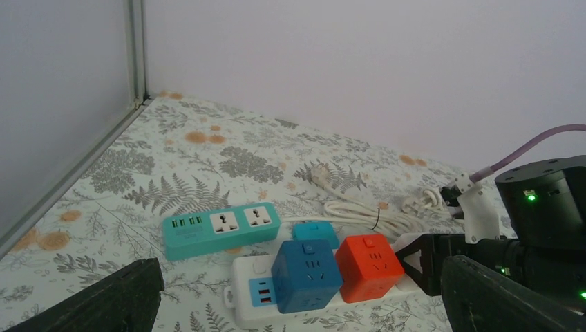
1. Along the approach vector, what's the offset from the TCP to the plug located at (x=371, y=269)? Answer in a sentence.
The approach-axis offset between the TCP and the plug located at (x=371, y=269) is 0.192 meters.
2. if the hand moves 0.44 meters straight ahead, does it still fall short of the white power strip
No
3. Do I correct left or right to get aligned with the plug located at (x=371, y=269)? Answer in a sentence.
Relative to the gripper, the plug located at (x=371, y=269) is on the right.
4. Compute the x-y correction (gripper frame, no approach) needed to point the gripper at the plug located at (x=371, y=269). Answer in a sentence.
The alignment correction needed for the plug located at (x=371, y=269) in gripper coordinates is 0.085 meters to the right and 0.183 meters down.
